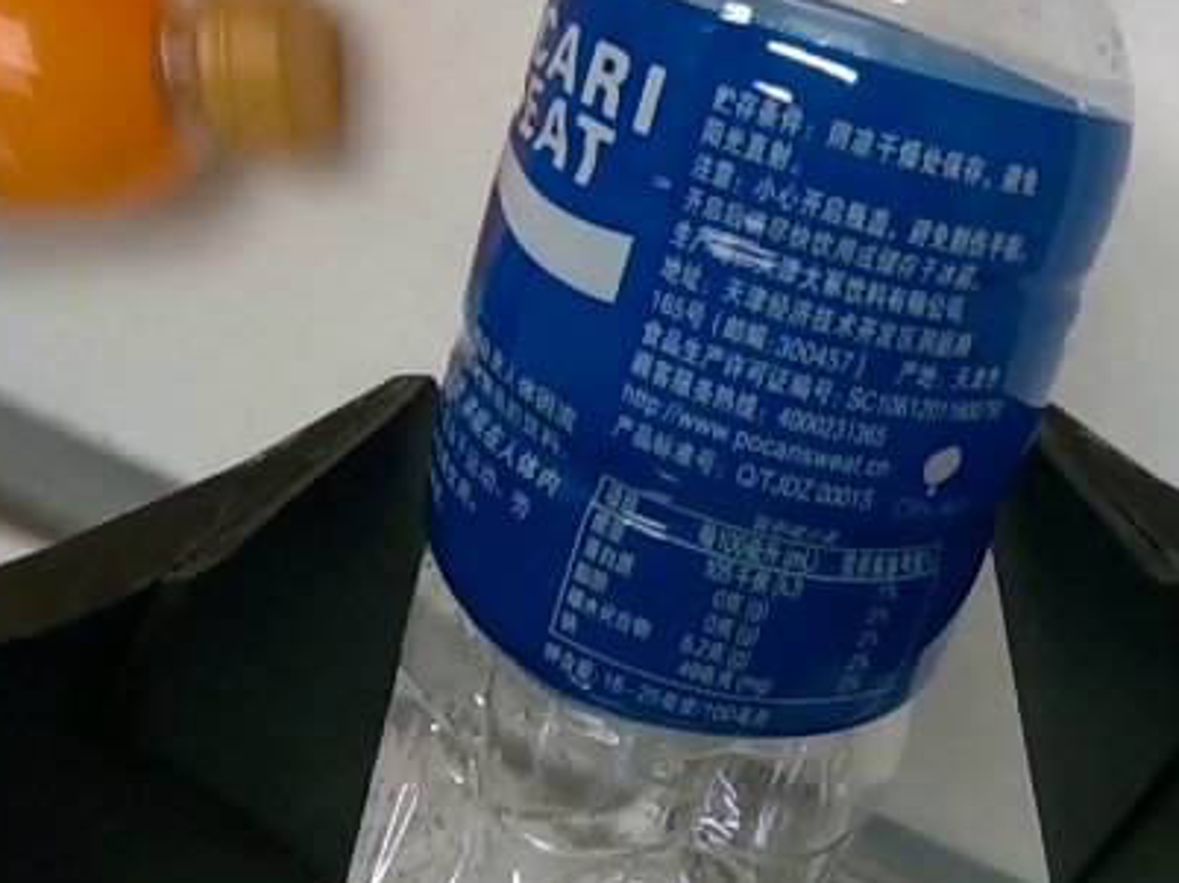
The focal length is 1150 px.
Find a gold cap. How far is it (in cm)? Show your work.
Position in the image: (268, 39)
Opposite edges: (199, 69), (342, 61)
Apparent size = sqrt((342 - 199)^2 + (69 - 61)^2) = 143 px
Real size ≈ 3.1 cm
Depth = focal length * real size / apparent size = 1150 * 3.1 / 143 = 24.9 cm
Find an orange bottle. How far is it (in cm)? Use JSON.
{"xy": [7, 68], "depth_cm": 22.9}
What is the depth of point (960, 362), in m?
0.101
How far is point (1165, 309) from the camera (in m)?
0.244
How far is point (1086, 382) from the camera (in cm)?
24.9
